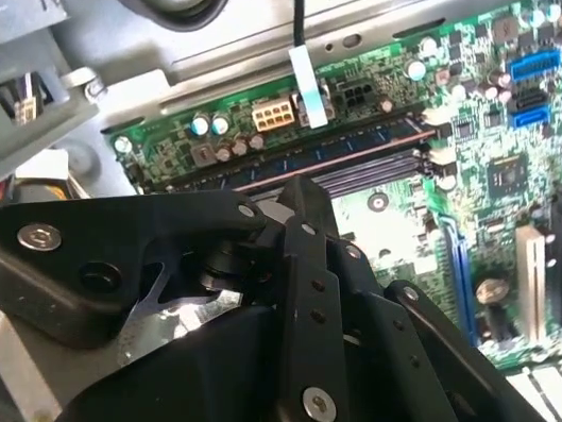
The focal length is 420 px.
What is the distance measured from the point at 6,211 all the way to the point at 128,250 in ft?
0.068

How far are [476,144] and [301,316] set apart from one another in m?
0.181

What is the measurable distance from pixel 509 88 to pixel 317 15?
0.330 ft

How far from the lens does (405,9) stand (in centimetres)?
19.9

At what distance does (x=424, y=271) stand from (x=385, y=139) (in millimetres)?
108

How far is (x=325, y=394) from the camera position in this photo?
64 millimetres

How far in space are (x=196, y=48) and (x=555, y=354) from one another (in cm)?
31.4

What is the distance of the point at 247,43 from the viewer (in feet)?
0.680

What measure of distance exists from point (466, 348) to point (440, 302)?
0.182m

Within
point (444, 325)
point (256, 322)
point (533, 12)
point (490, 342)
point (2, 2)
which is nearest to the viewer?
point (256, 322)

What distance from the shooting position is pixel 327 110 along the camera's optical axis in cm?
20.3

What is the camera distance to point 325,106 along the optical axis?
0.652 ft

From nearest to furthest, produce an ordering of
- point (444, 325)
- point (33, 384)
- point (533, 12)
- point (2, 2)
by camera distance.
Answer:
point (33, 384) < point (444, 325) < point (2, 2) < point (533, 12)

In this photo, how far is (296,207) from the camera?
13.7 cm

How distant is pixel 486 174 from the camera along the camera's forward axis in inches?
8.95

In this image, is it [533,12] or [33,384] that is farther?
[533,12]

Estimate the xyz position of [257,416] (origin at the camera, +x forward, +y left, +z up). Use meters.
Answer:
(0.065, 0.004, -0.032)

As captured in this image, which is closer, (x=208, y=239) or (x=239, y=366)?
(x=239, y=366)

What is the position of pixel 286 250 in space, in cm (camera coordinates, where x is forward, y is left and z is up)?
(10.5, -0.1, -1.0)

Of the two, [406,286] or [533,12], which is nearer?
[406,286]

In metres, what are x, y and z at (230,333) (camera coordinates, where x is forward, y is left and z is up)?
(0.078, 0.009, -0.023)

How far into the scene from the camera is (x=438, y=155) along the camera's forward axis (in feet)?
0.665

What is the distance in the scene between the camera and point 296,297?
83 mm
